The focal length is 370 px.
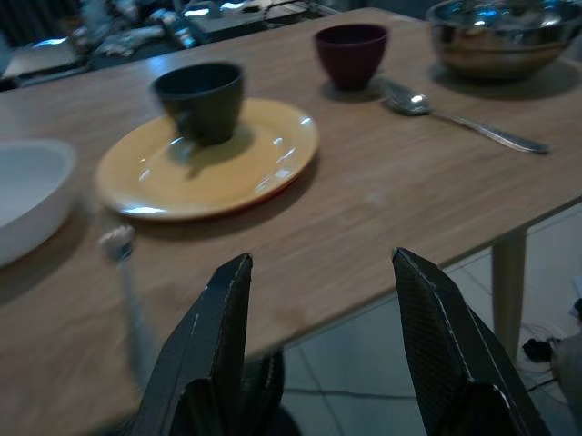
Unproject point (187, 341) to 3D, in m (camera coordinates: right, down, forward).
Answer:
(-0.021, 0.024, 0.072)

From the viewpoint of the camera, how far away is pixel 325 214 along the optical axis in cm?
28.3

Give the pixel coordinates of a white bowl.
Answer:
[26, 195]

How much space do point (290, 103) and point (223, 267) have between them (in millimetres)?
383

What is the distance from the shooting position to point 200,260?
25.7 centimetres

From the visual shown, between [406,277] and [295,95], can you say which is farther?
[295,95]

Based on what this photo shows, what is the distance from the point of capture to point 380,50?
436 millimetres

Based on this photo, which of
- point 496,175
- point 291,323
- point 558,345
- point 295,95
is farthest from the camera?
point 558,345

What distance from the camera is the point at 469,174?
0.300 meters

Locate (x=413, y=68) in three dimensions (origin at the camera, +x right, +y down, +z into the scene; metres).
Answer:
(0.157, -0.196, 0.488)

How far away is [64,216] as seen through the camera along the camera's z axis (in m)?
0.294

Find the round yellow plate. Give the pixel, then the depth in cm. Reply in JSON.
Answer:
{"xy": [206, 158], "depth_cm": 35.5}

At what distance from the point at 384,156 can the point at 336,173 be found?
0.049 m

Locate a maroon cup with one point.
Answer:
(352,54)

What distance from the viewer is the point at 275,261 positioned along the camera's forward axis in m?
0.251

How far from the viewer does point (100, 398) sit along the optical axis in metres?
0.188

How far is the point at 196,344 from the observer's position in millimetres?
71

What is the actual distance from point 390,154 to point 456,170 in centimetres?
5.8

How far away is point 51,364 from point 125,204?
13.1 centimetres

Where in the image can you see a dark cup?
(199, 99)

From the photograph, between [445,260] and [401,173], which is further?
[401,173]
